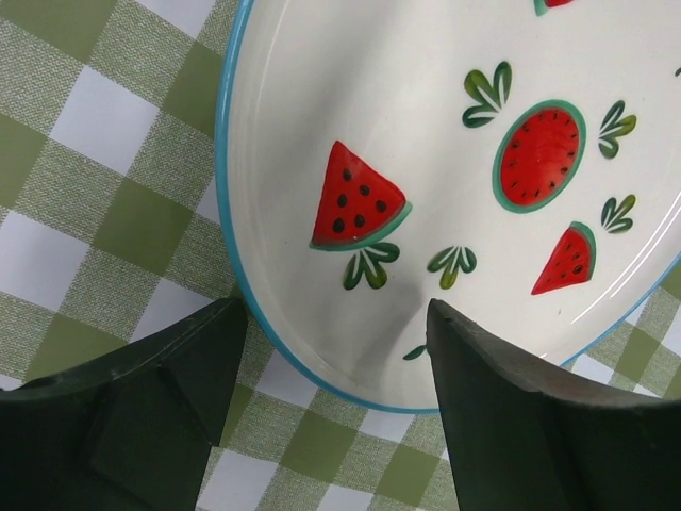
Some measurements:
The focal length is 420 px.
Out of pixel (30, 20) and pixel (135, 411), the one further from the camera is pixel (30, 20).
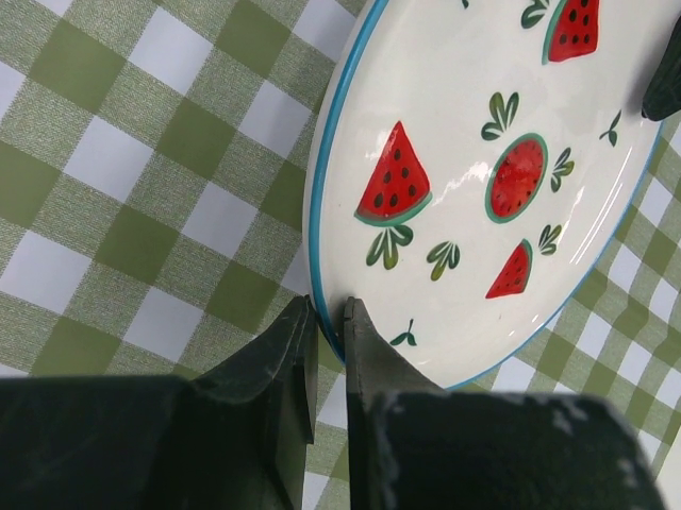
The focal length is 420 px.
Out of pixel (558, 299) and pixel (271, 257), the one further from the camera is pixel (558, 299).
